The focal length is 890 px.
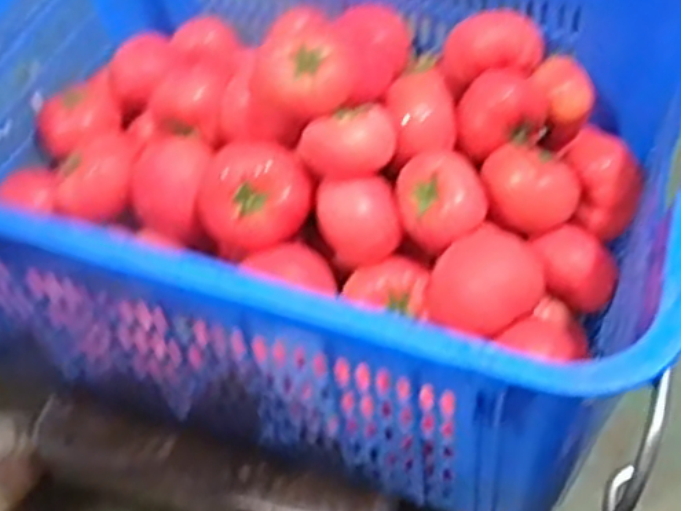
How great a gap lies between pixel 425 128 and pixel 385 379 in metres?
0.237

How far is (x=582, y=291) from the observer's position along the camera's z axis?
709mm

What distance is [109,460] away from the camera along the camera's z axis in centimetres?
84.2

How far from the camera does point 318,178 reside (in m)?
0.729

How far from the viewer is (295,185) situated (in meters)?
0.719

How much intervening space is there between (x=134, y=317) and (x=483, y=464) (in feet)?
0.851

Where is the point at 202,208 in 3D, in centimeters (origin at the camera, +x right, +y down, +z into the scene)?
(-10.9, -3.9, 72.9)

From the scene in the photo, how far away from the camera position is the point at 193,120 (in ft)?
2.581

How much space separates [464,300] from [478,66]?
0.747 feet

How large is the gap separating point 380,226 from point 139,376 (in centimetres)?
21.6

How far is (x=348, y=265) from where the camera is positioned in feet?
2.444

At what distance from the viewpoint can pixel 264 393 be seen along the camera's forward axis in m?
0.649

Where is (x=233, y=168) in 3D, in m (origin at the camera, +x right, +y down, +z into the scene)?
(-0.083, -0.070, 0.710)

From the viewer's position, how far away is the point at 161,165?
2.559 ft

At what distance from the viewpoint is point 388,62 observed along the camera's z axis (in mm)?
798

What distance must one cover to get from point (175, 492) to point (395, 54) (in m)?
0.450

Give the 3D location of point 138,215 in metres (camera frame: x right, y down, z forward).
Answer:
(-0.176, -0.037, 0.803)
